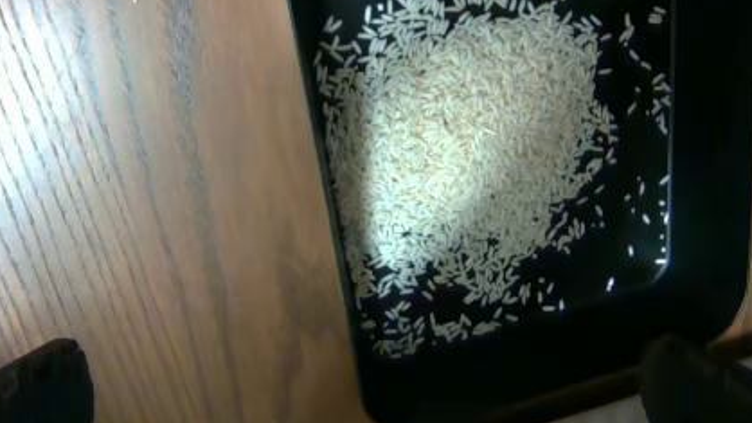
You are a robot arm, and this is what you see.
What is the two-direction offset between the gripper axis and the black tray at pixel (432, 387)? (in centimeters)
Right 3.4 centimeters; down 14.9 centimeters

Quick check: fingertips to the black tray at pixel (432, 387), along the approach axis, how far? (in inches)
5.3 inches

